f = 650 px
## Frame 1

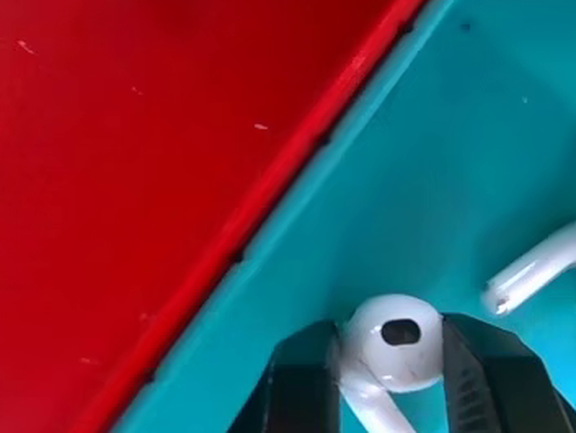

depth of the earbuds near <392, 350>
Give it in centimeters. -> 9.5 cm
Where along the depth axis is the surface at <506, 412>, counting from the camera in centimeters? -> 6.6 cm
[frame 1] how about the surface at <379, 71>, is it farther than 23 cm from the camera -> no
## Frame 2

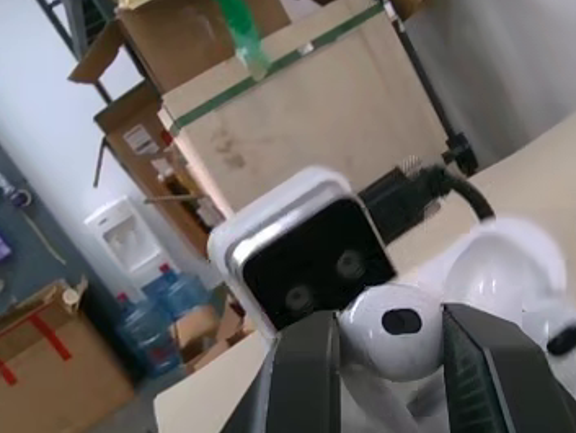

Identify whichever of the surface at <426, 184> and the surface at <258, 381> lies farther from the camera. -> the surface at <426, 184>
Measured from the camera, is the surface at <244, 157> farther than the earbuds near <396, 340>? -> yes
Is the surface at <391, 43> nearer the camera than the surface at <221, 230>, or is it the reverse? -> the surface at <221, 230>
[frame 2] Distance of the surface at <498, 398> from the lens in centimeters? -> 6.7 cm
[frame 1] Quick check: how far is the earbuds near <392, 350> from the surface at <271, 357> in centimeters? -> 2.2 cm
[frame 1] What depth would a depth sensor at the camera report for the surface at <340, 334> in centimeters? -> 9.6 cm
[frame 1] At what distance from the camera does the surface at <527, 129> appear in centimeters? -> 12.0 cm
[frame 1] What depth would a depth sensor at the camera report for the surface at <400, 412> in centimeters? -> 10.2 cm
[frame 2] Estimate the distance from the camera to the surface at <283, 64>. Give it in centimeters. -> 119.1 cm
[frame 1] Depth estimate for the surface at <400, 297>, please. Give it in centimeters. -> 9.8 cm
